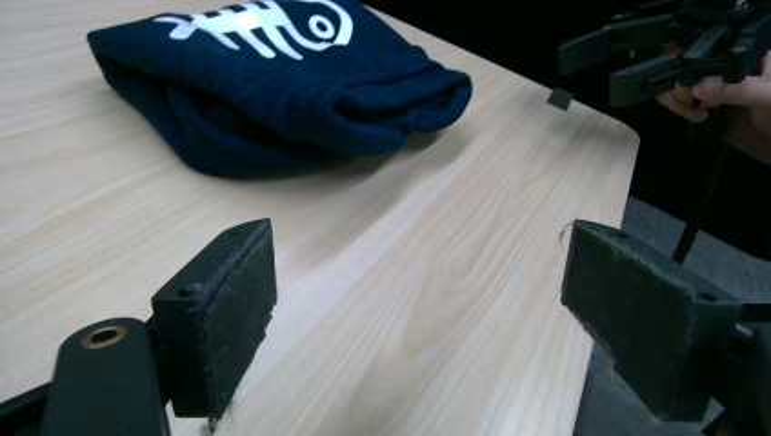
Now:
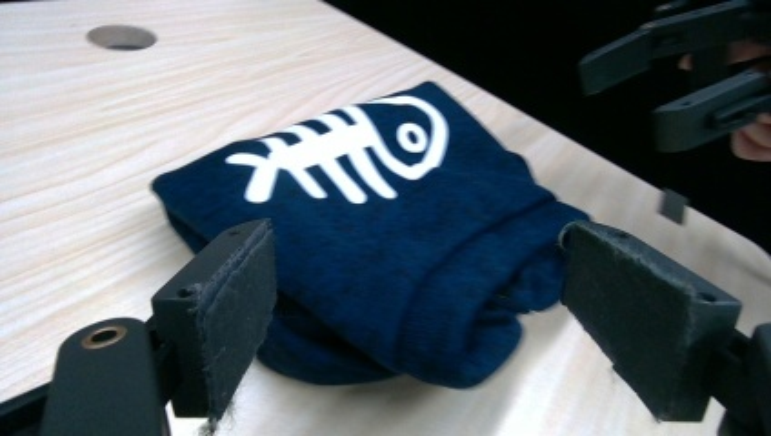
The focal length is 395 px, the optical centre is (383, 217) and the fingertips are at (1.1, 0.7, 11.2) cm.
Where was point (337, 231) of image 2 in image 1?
[249, 68]
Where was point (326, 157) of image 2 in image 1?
[242, 28]
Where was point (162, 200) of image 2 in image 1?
[97, 45]
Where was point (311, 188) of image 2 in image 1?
[228, 43]
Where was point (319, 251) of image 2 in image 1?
[235, 74]
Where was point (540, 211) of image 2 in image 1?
[429, 73]
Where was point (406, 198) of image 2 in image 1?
[311, 60]
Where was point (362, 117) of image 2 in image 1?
[275, 5]
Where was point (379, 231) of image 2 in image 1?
[284, 72]
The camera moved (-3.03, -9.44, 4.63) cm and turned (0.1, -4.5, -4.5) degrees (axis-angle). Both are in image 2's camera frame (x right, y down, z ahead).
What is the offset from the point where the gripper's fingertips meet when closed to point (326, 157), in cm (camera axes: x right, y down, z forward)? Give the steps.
In image 1: (242, 28)
Lens distortion: small
With the camera's turn undone = (242, 28) rotated by (-0.1, 4.5, 4.5) degrees = (291, 24)
Shift in y = 24 - 157 = -133 px
Pixels from centre = 24 - 217 = -193 px
Depth = (focal length · move down - pixels from centre · move ahead) / shift = (395 · (-9.44) - (-193) · 4.63) / (-133) = (-3728.8 - (-893.59)) / (-133) = -2835.21 / (-133) = 21.3 cm
Right of the camera = (x - centre x) · depth / focal length = (326 - 383) · 21.3 / 395 = -3.1 cm
Down from the camera = (y - centre y) · depth / focal length = (157 - 217) · 21.3 / 395 = -3.2 cm
From the fingertips = (right, down, depth) - fingertips = (-3.1, -3.2, 21.3) - (1.1, 0.7, 11.2) = (-4.2, -3.9, 10.1) cm
Between the fingers? no
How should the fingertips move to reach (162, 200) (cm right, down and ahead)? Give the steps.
In image 1: (97, 45)
Lens distortion: small
With the camera's turn undone = (97, 45) rotated by (-0.1, 4.5, 4.5) degrees = (155, 35)
Shift in y = 35 - 200 = -165 px
Pixels from centre = 35 - 217 = -182 px
Depth = (focal length · move down - pixels from centre · move ahead) / shift = (395 · (-9.44) - (-182) · 4.63) / (-165) = (-3728.8 - (-842.66)) / (-165) = -2886.14 / (-165) = 17.5 cm
Right of the camera = (x - centre x) · depth / focal length = (162 - 383) · 17.5 / 395 = -9.8 cm
Down from the camera = (y - centre y) · depth / focal length = (200 - 217) · 17.5 / 395 = -0.8 cm
From the fingertips = (right, down, depth) - fingertips = (-9.8, -0.8, 17.5) - (1.1, 0.7, 11.2) = (-10.9, -1.5, 6.3) cm
Between the fingers? no
